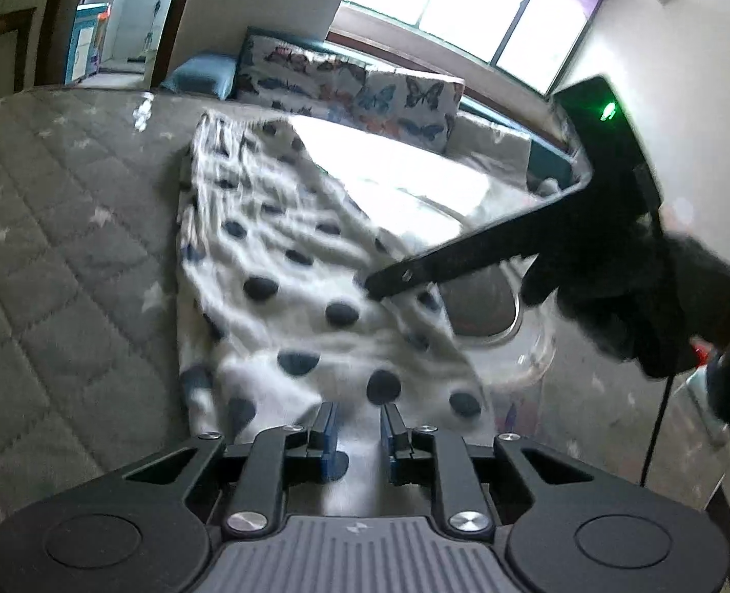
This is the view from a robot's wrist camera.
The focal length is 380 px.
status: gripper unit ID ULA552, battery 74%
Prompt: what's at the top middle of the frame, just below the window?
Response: Those are pillows with a butterfly print.

Prompt: Which of these two is further from the camera: the surface at 289,68, the surface at 163,281?
Response: The surface at 289,68

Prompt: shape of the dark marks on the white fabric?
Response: round to oval dots

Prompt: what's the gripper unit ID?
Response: The gripper unit ID is ULA552.

Prompt: what is distance of the green light at pixel 607,110 to the camera
Response: About 0.15 metres

Prompt: depth of the grey quilted mattress at pixel 50,277
Response: About 0.18 metres

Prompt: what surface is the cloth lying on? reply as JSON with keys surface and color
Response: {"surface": "quilted bed cover", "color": "grey"}

Prompt: Camera distance of the surface at 507,40?
Response: About 2.45 metres

